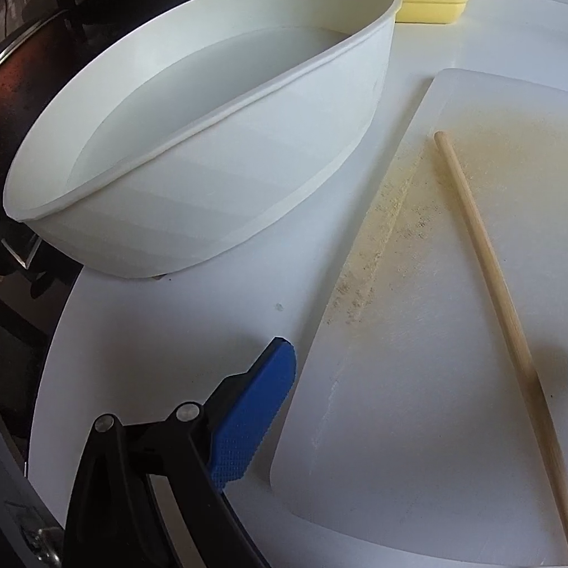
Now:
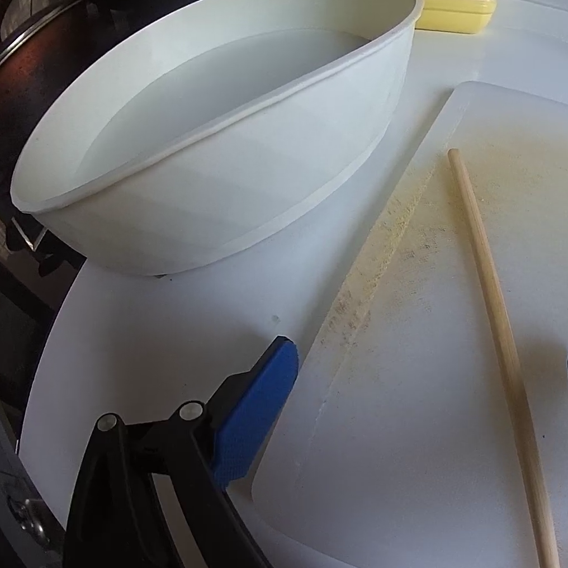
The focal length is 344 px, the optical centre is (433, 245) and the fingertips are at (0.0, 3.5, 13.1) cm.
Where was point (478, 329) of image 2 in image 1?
[478, 295]
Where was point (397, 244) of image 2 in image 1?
[393, 224]
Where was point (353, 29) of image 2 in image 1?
[332, 25]
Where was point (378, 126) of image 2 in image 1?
[367, 113]
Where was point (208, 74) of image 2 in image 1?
[194, 76]
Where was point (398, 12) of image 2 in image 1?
[378, 4]
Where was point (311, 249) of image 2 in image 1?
[310, 235]
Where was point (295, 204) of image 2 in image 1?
[293, 192]
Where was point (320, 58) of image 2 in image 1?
[303, 54]
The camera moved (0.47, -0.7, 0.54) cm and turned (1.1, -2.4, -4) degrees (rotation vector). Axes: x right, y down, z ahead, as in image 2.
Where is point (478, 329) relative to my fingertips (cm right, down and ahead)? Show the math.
Match in image 1: (478, 295)
Lens distortion: too large to triangulate
Depth ≈ 12.1 cm
Right of the camera = (x - centre x) · depth / focal length = (478 - 433) · 12.1 / 344 = 1.6 cm
Down from the camera = (y - centre y) · depth / focal length = (329 - 245) · 12.1 / 344 = 3.0 cm
Offset = (right, down, depth) - fingertips = (1.6, 3.0, 12.1) - (0.0, 3.5, 13.1) = (1.6, -0.5, -1.0) cm
Between the fingers? yes
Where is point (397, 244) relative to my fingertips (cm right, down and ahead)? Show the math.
Match in image 1: (393, 224)
Lens distortion: small
Corrected for the turn = (393, 224) rotated by (-1.1, 2.4, 4) degrees = (409, 228)
Shift in y = 228 - 244 = -16 px
Pixels from centre = 228 - 245 = -17 px
Depth = (focal length · move down - pixels from centre · move ahead) / shift = (344 · (-0.7) - (-17) · 0.54) / (-16) = (-240.8 - (-9.18)) / (-16) = -231.62 / (-16) = 14.5 cm
Right of the camera = (x - centre x) · depth / focal length = (397 - 433) · 14.5 / 344 = -1.5 cm
Down from the camera = (y - centre y) · depth / focal length = (244 - 245) · 14.5 / 344 = 0.0 cm
Offset = (right, down, depth) - fingertips = (-1.5, 0.0, 14.5) - (0.0, 3.5, 13.1) = (-1.5, -3.5, 1.4) cm
Between the fingers? no
